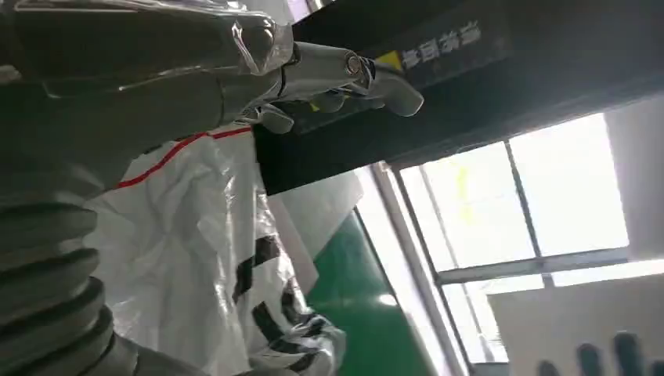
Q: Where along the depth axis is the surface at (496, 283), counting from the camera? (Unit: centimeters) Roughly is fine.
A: Estimated at 185cm.
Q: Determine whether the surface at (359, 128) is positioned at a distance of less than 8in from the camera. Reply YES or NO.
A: NO
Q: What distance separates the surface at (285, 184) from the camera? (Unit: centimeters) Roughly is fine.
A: I'd estimate 35cm.
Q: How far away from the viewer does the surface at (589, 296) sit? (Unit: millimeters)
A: Roughly 1515mm from the viewpoint.
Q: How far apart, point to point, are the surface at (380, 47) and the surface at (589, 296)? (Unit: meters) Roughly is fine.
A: 1.78m or so.
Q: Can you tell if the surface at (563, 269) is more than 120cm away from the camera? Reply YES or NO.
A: YES
